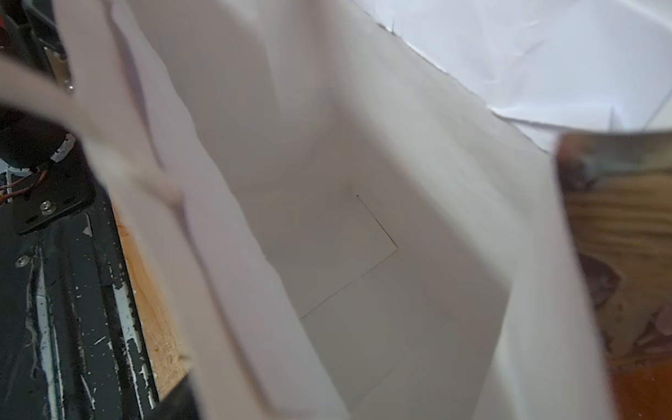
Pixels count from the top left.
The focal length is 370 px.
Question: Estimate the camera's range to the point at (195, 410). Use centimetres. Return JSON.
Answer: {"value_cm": 8.6}

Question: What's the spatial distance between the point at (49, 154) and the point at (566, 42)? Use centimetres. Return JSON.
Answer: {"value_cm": 50.5}

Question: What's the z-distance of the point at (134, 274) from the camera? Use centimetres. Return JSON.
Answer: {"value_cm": 34.9}

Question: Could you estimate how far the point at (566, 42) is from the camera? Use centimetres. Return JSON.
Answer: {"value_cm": 9.5}

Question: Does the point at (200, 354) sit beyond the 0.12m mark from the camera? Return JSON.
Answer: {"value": false}

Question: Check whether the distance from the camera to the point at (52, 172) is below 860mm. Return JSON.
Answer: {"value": true}

